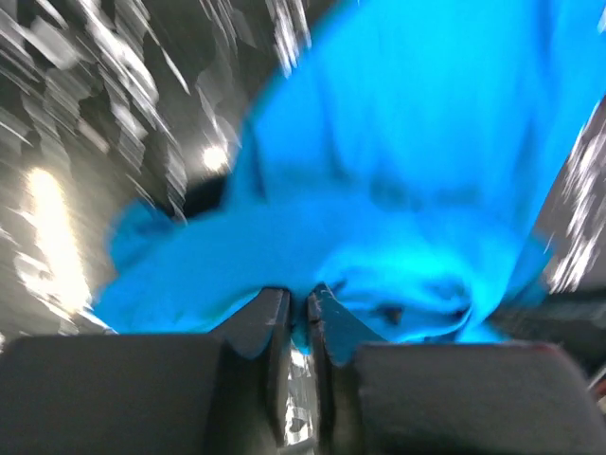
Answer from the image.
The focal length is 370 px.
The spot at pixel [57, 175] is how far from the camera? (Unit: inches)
Close to 8 inches.

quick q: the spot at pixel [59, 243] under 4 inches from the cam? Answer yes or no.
No

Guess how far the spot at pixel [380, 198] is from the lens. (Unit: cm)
Somewhere near 28 centimetres.

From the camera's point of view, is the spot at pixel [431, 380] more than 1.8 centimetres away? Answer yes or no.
Yes

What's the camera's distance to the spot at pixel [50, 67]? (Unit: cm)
That's 20 centimetres.

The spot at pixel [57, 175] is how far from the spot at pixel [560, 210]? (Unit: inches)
I get 17 inches.

